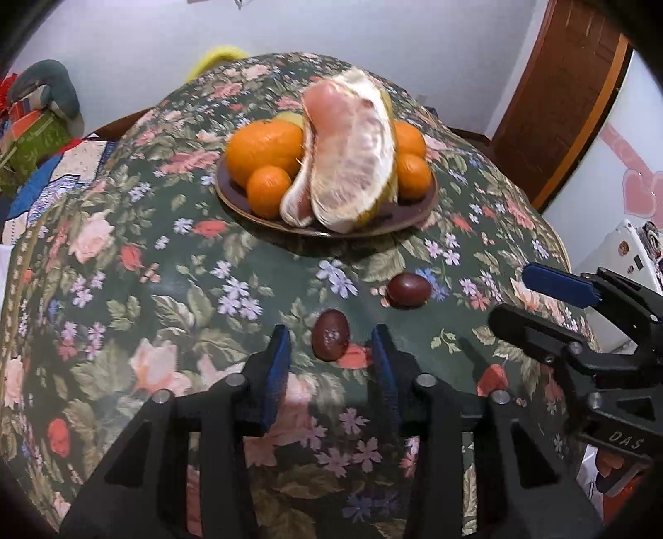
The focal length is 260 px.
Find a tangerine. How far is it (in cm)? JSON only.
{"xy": [268, 184], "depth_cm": 14.3}
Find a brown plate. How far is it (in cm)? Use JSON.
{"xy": [392, 217], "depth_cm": 16.9}
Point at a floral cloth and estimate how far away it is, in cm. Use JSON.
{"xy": [139, 287], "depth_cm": 12.4}
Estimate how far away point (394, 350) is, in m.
0.096
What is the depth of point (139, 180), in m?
0.176
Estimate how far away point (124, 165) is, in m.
0.173
